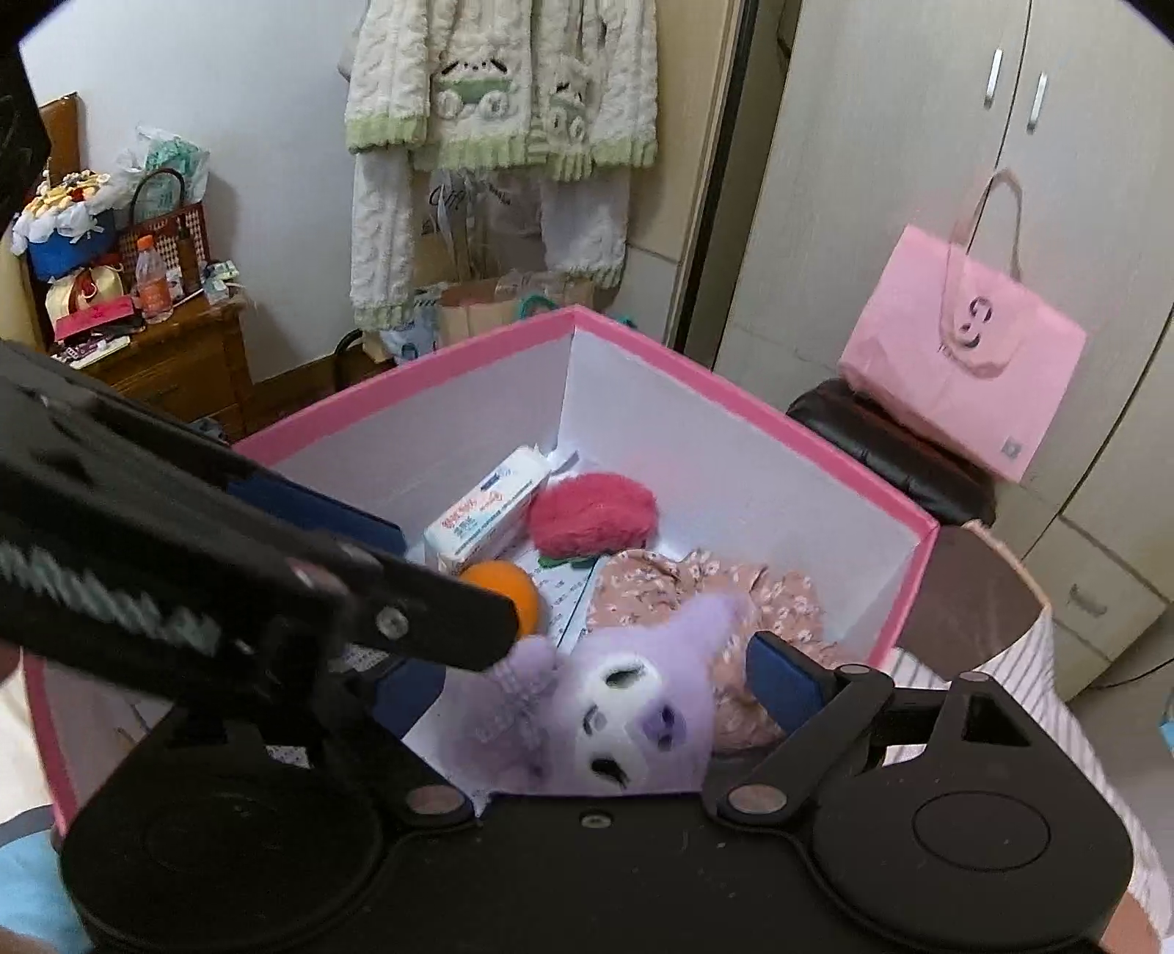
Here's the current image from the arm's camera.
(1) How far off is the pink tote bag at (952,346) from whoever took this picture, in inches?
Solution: 23.8 inches
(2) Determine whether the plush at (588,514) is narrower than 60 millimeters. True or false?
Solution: True
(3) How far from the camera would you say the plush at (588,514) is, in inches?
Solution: 10.1 inches
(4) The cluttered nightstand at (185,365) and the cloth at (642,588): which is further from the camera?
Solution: The cluttered nightstand
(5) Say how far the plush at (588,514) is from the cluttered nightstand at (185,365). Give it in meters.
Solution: 0.990 meters
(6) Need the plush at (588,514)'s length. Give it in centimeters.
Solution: 6.4 centimeters
